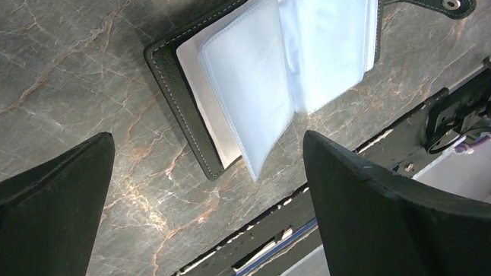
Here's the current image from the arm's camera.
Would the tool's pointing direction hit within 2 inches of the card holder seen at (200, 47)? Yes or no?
yes
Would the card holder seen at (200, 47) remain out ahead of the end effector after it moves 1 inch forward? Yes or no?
yes
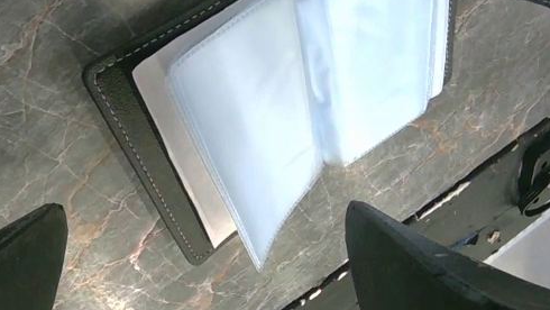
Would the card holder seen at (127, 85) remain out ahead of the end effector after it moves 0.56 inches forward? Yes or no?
yes
